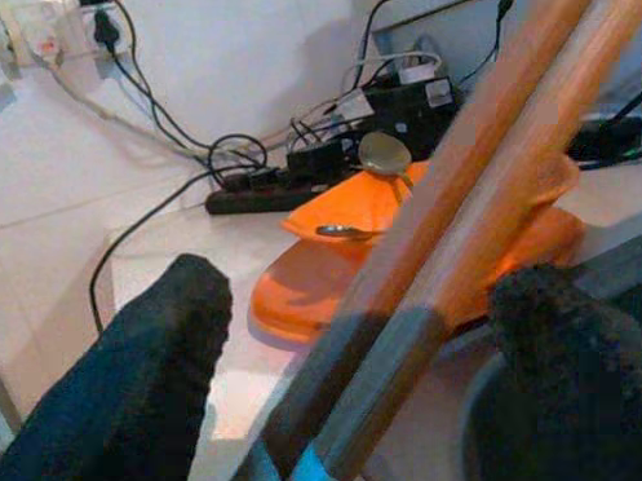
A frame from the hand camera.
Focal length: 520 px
(1) How far is the surface at [432, 252] from where the picture was taken? Report lengths in cm.
Solution: 10.0
(2) How far is the surface at [596, 60] from where the picture was taken? Report lengths in cm.
Solution: 9.7
(3) How far is the surface at [38, 356] from where the picture was taken? Report lengths in cm.
Solution: 78.2
(4) How far is the surface at [441, 162] from where the picture was taken? Report lengths in cm.
Solution: 10.4
